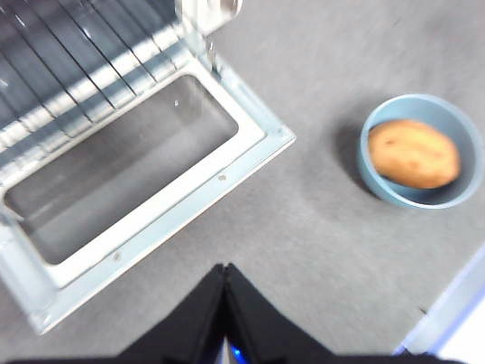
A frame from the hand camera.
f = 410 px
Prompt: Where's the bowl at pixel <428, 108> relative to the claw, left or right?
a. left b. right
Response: b. right

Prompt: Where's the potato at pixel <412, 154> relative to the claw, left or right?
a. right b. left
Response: a. right

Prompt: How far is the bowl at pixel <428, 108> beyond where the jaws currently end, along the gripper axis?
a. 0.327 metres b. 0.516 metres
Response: a. 0.327 metres

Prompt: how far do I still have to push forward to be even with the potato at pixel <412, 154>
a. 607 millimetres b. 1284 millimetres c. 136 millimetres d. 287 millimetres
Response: d. 287 millimetres

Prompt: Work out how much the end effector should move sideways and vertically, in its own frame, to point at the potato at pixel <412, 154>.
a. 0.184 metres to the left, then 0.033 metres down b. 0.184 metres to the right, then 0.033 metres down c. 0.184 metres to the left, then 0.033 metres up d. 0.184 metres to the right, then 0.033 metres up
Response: b. 0.184 metres to the right, then 0.033 metres down

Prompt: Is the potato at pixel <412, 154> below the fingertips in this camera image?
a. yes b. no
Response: b. no

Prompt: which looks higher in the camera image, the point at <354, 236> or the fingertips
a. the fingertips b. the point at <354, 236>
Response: b. the point at <354, 236>

